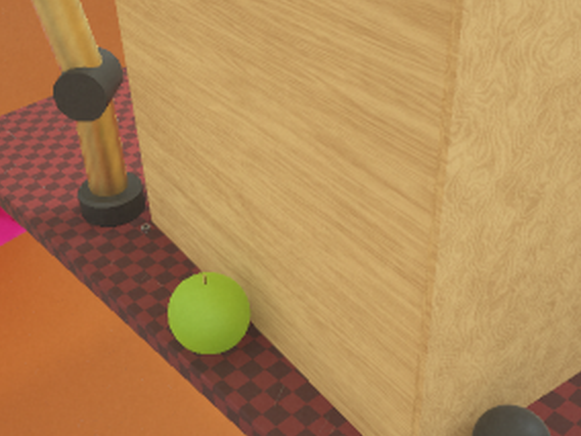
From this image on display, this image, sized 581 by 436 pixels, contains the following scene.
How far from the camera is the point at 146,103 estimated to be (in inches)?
29.82

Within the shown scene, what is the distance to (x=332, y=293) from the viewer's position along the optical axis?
0.58 metres

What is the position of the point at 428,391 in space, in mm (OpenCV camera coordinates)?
(95, 121, 541)

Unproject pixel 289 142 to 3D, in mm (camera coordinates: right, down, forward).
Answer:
(-1, -55, 551)

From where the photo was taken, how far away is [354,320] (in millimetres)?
570

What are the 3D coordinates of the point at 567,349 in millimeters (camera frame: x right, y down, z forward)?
(224, 107, 645)

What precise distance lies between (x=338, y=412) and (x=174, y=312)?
0.545 feet

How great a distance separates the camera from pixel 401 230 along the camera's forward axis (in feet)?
1.57

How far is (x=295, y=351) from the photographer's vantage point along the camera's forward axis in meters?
0.68

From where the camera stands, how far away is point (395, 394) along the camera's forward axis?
560mm

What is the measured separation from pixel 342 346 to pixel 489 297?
128mm

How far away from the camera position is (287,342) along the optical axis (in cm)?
68.7

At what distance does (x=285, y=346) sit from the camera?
27.32 inches

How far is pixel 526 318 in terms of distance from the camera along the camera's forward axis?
1.886ft
